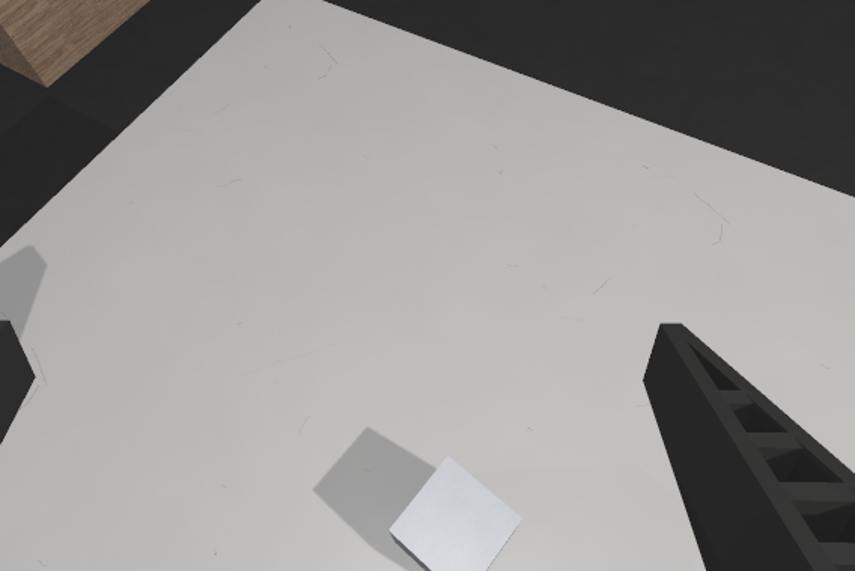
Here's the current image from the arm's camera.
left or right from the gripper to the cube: Right
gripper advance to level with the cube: 86 millimetres
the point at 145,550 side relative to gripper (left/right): Left
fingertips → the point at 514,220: 315 millimetres
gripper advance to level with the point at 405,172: 305 millimetres
